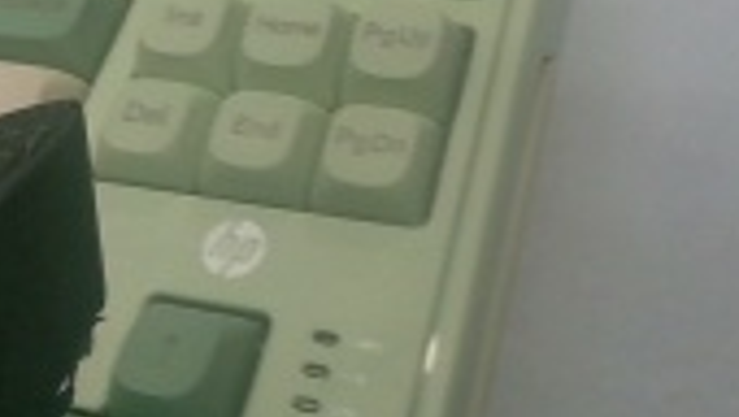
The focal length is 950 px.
> Between the surface at (93, 67) and the surface at (449, 349), which is nearer the lens?
the surface at (449, 349)
